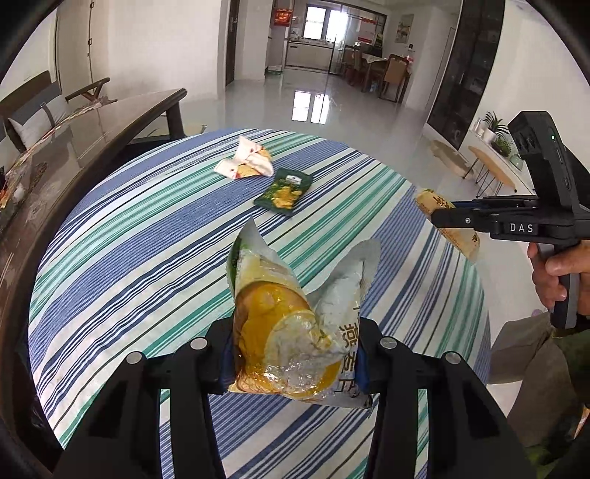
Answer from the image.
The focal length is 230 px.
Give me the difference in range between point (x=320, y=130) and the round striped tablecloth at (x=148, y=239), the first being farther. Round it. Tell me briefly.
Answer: Approximately 1.46 metres.
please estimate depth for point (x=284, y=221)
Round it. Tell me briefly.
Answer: Roughly 0.28 metres from the viewpoint.
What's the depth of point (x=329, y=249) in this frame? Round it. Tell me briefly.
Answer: 0.26 metres from the camera.
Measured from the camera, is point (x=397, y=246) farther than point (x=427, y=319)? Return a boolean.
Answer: true
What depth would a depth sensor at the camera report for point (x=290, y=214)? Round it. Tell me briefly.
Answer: I'd say 0.29 metres.
